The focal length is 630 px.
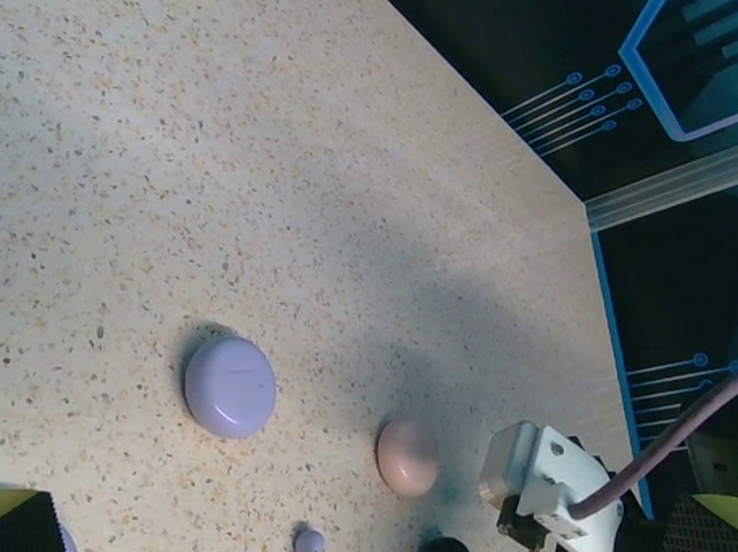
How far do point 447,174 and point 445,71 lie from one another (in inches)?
5.50

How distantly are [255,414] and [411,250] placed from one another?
238 mm

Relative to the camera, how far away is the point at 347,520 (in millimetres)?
352

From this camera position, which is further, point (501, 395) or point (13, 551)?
point (501, 395)

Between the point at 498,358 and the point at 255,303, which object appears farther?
the point at 498,358

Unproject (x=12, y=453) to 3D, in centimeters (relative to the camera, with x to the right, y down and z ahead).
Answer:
(-13.2, 6.5, 22.5)

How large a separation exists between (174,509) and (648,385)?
0.76 m

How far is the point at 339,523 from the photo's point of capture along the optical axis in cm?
34.5

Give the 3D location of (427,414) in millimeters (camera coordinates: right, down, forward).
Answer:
(42, 100, 449)

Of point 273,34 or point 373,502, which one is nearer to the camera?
point 373,502

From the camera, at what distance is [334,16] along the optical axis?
1.689ft

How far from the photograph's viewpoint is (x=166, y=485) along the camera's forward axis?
27.0 cm

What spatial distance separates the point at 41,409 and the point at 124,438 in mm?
38

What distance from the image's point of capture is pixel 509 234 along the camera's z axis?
674mm

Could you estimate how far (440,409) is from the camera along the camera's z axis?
0.46m

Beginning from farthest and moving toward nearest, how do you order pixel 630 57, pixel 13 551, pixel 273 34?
pixel 630 57 → pixel 273 34 → pixel 13 551

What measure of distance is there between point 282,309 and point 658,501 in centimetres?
67.1

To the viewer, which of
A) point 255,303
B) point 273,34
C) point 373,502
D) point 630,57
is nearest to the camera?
point 255,303

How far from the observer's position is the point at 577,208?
909 mm

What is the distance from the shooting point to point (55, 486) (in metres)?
0.23

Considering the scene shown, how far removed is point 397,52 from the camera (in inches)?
23.09

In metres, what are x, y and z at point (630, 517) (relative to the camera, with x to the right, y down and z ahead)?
(0.140, 0.129, 0.333)

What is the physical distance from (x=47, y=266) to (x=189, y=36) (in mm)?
179
